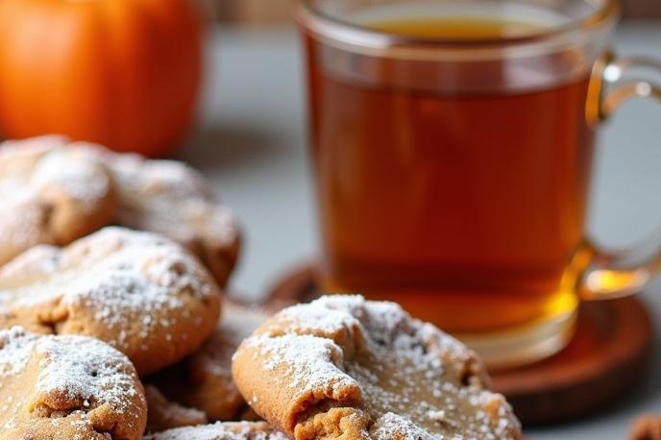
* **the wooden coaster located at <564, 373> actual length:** 102 mm.
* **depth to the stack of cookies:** 491 mm.
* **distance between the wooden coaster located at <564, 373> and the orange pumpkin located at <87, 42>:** 230 mm.
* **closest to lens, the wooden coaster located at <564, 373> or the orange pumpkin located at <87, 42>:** The wooden coaster.
